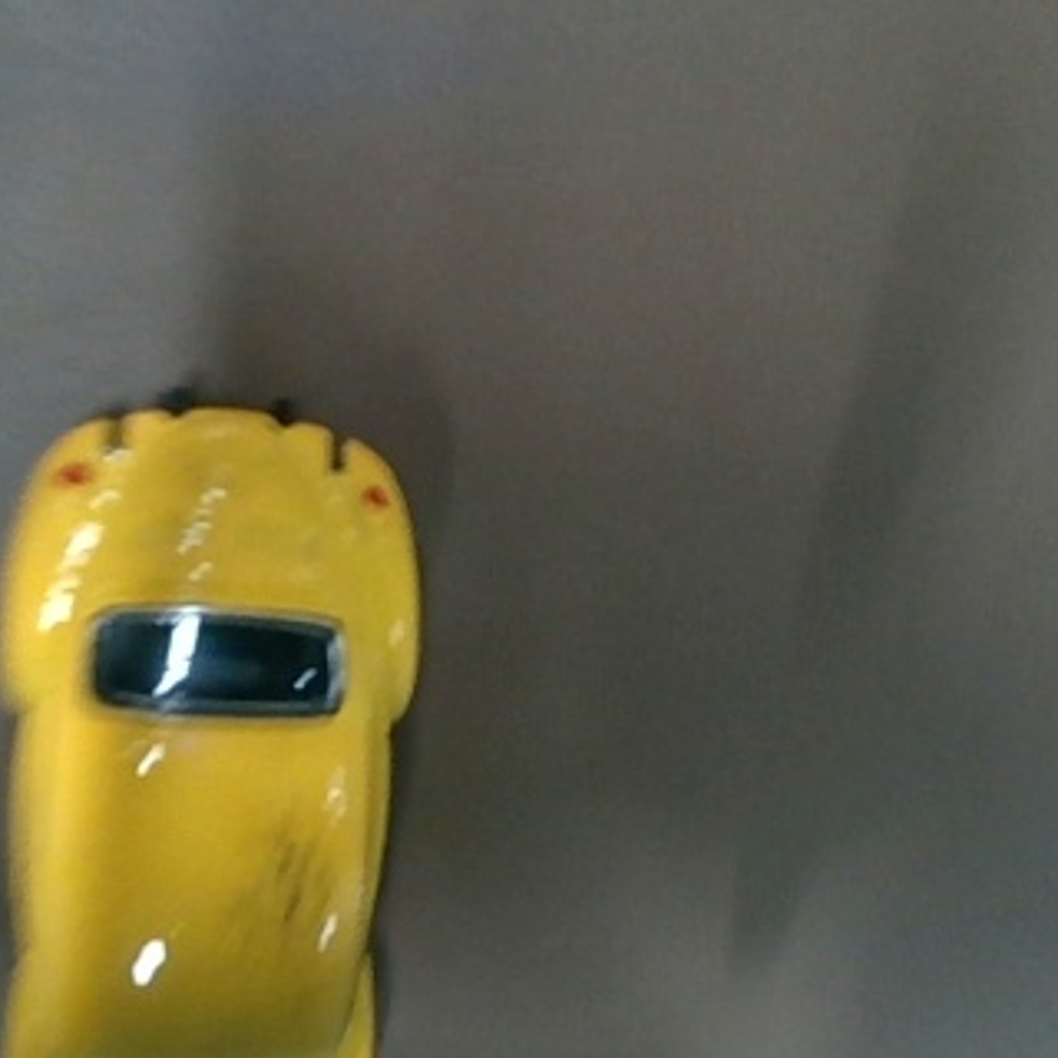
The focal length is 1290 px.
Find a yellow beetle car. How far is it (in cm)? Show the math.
Pixel: (209, 583)
Endpoints: (11, 798), (388, 798)
Span in the image = 388 - 11 = 377 px
True span ≈ 4.3 cm
Depth = focal length * true span / span in the image = 1290 * 4.3 / 377 = 14.7 cm
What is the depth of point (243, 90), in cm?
14.0
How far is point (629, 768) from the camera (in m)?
0.180
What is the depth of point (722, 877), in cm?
18.9
